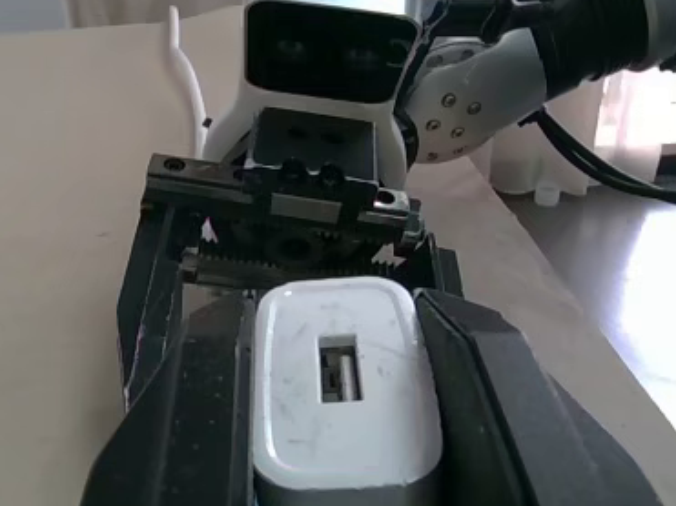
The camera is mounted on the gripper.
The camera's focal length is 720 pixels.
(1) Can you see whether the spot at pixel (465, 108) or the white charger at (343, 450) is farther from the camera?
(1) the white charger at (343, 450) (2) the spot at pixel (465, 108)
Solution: 2
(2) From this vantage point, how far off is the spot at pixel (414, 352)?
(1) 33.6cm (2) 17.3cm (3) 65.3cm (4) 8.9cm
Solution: 4
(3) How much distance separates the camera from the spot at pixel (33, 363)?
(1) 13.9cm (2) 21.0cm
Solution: 2
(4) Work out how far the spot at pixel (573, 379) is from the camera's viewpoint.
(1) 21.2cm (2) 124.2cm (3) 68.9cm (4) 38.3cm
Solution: 1
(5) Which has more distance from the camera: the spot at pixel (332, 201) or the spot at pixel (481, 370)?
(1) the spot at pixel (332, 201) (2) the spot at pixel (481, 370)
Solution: 1
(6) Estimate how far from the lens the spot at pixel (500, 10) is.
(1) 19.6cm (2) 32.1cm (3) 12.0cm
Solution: 1
